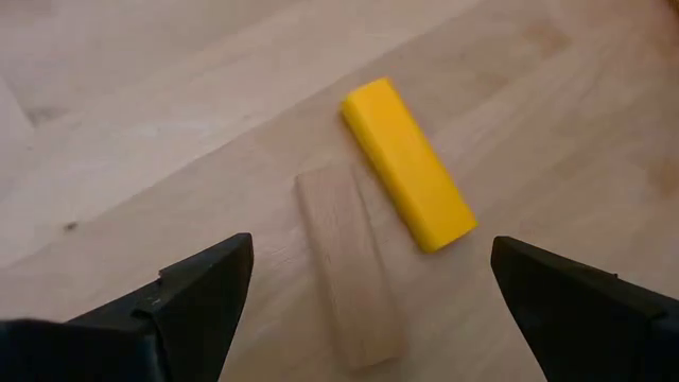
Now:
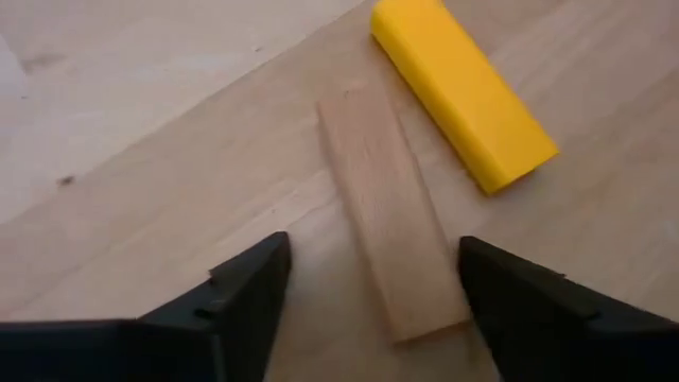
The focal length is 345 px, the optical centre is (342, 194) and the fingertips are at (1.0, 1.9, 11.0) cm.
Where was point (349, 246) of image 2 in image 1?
[317, 289]
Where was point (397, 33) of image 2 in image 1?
[361, 121]
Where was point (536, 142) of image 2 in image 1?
[460, 218]
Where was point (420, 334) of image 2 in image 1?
[370, 364]
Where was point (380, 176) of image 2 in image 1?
[343, 238]
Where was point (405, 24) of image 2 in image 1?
[368, 115]
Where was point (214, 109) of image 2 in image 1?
[205, 169]
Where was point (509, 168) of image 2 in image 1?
[440, 237]
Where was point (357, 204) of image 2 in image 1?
[324, 259]
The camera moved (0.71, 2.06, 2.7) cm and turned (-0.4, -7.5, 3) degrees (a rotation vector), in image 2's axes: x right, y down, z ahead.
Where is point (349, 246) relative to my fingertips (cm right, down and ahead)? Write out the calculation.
Same point in image 1: (317, 289)
Lens distortion: small
Corrected for the turn = (317, 289) rotated by (0.4, 7.5, -3) degrees = (367, 286)
Shift in y = 286 - 246 = 40 px
Pixels from centre = 286 - 194 = 92 px
Depth = (focal length · move down - pixels from centre · move ahead) / shift = (345 · 2.06 - 92 · 2.7) / 40 = (710.7 - 248.4) / 40 = 462.3 / 40 = 11.6 cm
Right of the camera = (x - centre x) · depth / focal length = (349 - 342) · 11.6 / 345 = 0.2 cm
Down from the camera = (y - centre y) · depth / focal length = (246 - 194) · 11.6 / 345 = 1.7 cm
From the fingertips = (right, down, depth) - fingertips = (0.2, 1.7, 11.6) - (1.0, 1.9, 11.0) = (-0.8, -0.2, 0.6) cm
Between the fingers? maybe
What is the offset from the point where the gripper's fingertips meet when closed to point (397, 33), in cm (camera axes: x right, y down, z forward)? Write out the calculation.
Same point in image 1: (361, 121)
Lens distortion: small
Corrected for the turn = (361, 121) rotated by (0.4, 7.5, -3) degrees = (403, 115)
Shift in y = 115 - 33 = 82 px
Pixels from centre = 115 - 194 = -79 px
Depth = (focal length · move down - pixels from centre · move ahead) / shift = (345 · 2.06 - (-79) · 2.7) / 82 = (710.7 - (-213.3)) / 82 = 924 / 82 = 11.3 cm
Right of the camera = (x - centre x) · depth / focal length = (397 - 342) · 11.3 / 345 = 1.8 cm
Down from the camera = (y - centre y) · depth / focal length = (33 - 194) · 11.3 / 345 = -5.3 cm
From the fingertips = (right, down, depth) - fingertips = (1.8, -5.3, 11.3) - (1.0, 1.9, 11.0) = (0.8, -7.2, 0.3) cm
Between the fingers? no
